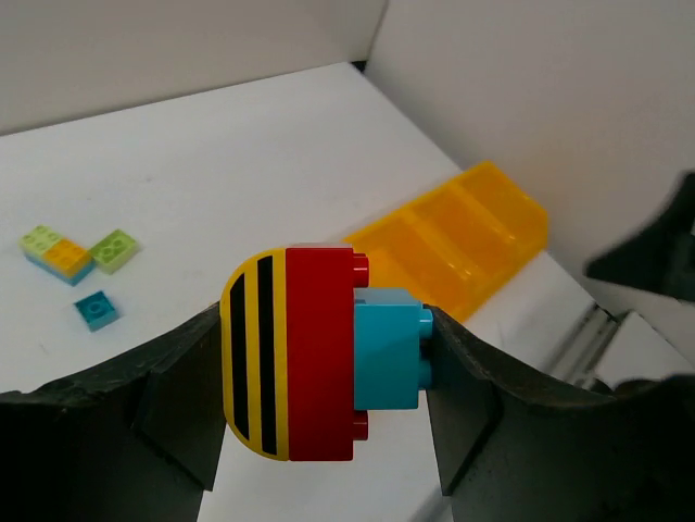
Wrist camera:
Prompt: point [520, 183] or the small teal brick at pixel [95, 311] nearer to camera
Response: the small teal brick at pixel [95, 311]

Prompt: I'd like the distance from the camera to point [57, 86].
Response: 56.3 cm

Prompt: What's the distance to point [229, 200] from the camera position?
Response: 62.1 cm

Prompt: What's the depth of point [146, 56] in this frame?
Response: 61.2 cm

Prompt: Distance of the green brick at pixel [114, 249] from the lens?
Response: 50.6 cm

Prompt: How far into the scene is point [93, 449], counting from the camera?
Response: 6.3 cm

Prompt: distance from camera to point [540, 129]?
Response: 74.2 cm

